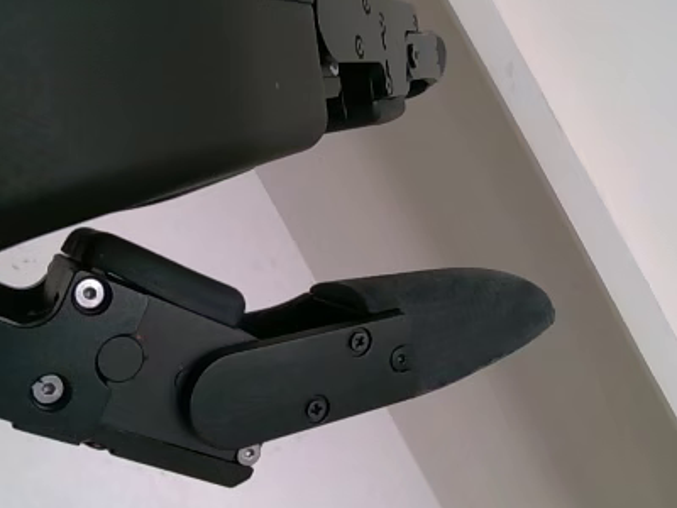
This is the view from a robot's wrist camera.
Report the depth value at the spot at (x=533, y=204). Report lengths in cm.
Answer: 56.5
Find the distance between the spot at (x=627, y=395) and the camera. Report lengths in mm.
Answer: 585
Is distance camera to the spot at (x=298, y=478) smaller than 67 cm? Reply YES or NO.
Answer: YES
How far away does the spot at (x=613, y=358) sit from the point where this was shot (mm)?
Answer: 582
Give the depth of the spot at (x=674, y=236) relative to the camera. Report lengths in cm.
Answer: 53.3
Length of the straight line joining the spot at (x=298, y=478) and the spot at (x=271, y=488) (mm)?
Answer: 40
